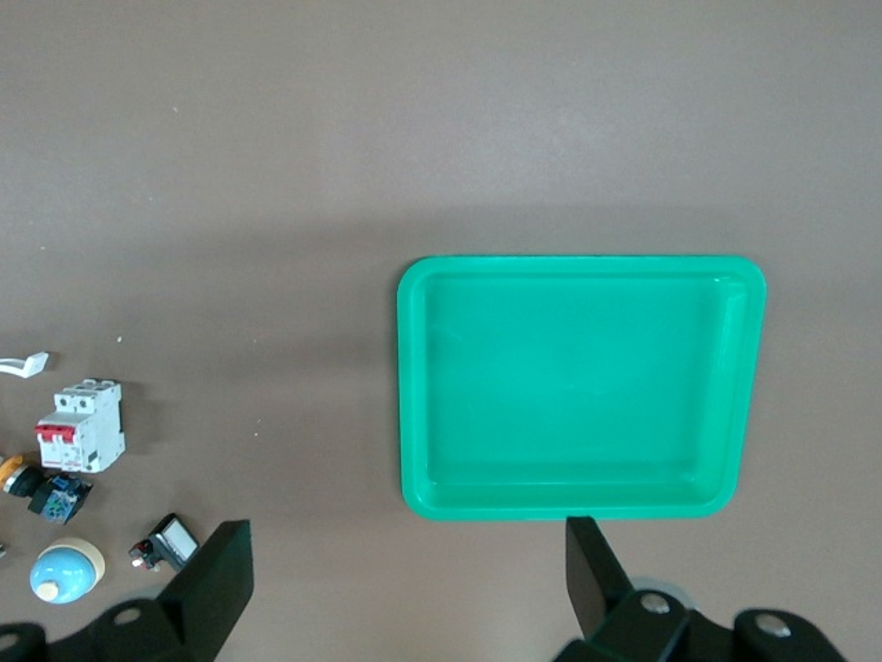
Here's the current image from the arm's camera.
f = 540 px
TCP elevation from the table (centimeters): 34.9
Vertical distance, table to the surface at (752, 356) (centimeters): 2.2
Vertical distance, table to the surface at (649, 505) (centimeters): 2.3
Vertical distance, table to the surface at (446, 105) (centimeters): 0.0
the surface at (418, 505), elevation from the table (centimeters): 2.4
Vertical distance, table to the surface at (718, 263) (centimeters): 2.4
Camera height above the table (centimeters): 49.2
